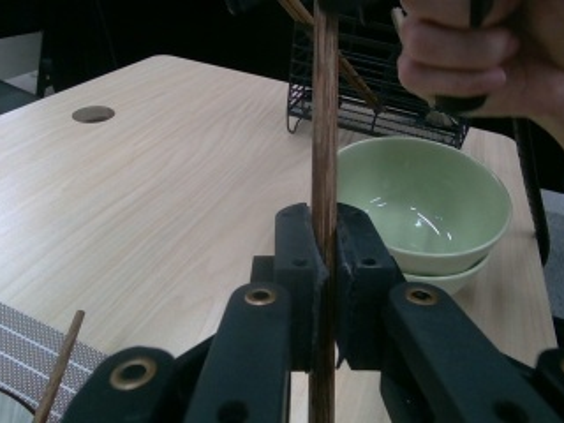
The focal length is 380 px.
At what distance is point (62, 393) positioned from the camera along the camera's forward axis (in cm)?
21.3

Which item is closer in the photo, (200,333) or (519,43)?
(519,43)

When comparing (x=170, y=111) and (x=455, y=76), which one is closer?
(x=455, y=76)

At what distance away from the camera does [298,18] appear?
15.12 inches

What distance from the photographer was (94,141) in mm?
424

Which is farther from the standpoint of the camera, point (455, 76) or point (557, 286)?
point (557, 286)

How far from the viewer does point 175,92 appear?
551 millimetres

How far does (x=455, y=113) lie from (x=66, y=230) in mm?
299

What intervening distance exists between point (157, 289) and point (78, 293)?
54 mm

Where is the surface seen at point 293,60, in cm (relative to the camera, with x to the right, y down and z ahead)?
(1.3, -17.2, 43.6)

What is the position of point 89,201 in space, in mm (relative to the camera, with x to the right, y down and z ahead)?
(-175, -9, 345)

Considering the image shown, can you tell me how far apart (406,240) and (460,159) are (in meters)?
0.072

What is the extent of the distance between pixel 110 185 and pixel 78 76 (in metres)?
1.319

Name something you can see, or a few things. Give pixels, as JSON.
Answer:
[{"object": "stick", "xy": [323, 177]}]

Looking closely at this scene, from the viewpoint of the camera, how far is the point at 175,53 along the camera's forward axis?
1.362 meters

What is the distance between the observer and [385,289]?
0.077 metres

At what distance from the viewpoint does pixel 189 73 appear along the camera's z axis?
61.9 cm

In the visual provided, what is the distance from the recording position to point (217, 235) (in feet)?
1.071
